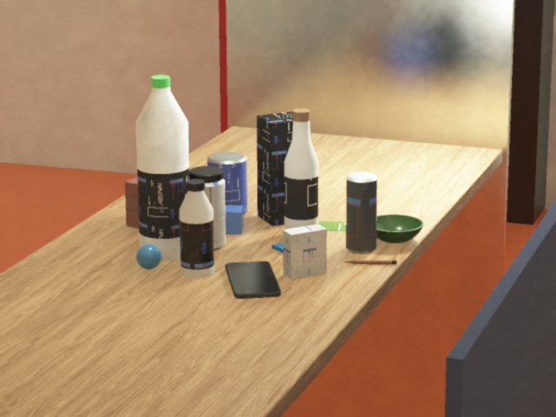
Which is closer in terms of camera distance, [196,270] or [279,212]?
[196,270]

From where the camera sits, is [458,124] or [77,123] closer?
[458,124]

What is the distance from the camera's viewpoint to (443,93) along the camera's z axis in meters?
3.46

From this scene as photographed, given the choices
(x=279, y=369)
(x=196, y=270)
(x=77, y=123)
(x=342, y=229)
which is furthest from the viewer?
(x=77, y=123)

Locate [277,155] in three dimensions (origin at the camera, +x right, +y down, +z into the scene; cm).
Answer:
(-0.1, -9.6, 291.9)

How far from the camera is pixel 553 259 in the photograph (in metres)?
2.42

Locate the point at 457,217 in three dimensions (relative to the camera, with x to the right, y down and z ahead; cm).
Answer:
(39.0, 2.0, 353.3)

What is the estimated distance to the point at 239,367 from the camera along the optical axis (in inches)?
91.67

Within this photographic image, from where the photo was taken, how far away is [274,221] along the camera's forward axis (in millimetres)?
2954

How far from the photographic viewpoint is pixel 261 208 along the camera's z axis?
299.0 centimetres

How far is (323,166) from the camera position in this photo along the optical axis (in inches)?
131.38

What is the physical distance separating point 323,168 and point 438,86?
0.34 meters

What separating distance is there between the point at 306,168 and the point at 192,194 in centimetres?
25.7

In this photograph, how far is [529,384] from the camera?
2.33m

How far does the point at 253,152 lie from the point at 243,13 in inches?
13.24

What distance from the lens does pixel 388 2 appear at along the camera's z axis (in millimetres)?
3450

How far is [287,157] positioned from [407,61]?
2.345 ft
